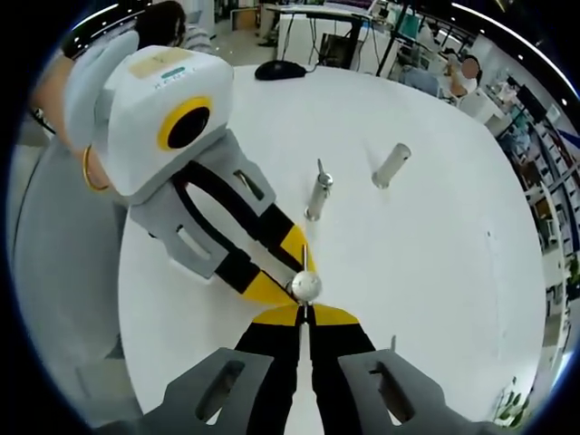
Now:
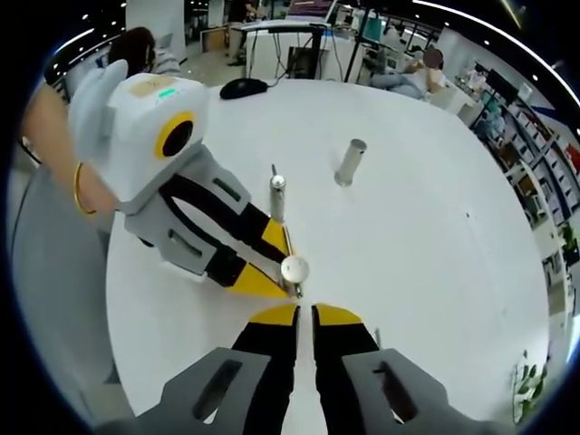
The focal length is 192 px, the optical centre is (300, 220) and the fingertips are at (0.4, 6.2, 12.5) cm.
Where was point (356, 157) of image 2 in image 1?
[398, 162]
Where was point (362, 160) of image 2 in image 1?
[403, 166]
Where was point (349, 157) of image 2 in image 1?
[391, 160]
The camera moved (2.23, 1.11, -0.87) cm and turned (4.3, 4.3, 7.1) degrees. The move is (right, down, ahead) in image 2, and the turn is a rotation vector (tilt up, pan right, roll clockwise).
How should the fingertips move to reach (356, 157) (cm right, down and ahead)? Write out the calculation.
In image 1: (398, 162)
Lens distortion: too large to triangulate
Estimated depth: about 20.6 cm
Right of the camera: about 6.5 cm
Down from the camera: about -7.2 cm
Offset = (right, down, depth) - fingertips = (6.5, -7.2, 20.6) - (0.4, 6.2, 12.5) = (6.1, -13.4, 8.1) cm
Would closing now pinch that exact spot? no
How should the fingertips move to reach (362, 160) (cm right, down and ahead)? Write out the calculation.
In image 1: (403, 166)
Lens distortion: too large to triangulate
Estimated depth: about 28.0 cm
Right of the camera: about 9.8 cm
Down from the camera: about -9.3 cm
Offset = (right, down, depth) - fingertips = (9.8, -9.3, 28.0) - (0.4, 6.2, 12.5) = (9.4, -15.5, 15.5) cm
Would closing now pinch that exact spot? no
